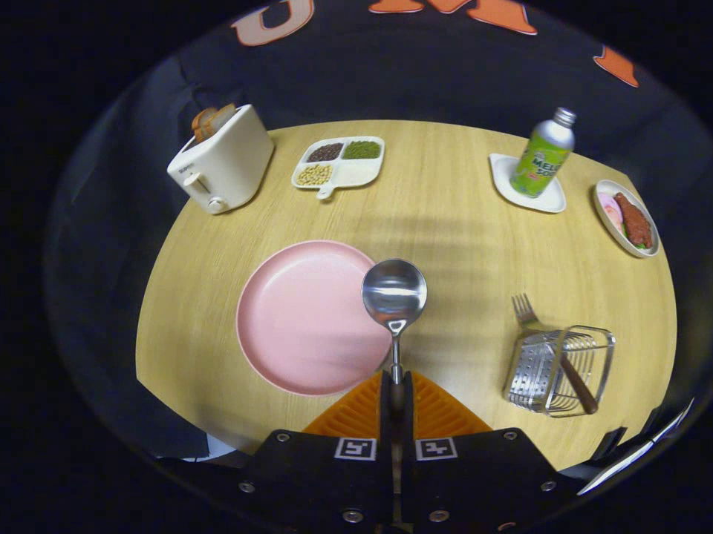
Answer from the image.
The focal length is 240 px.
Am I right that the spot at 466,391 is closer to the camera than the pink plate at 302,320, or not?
Yes.
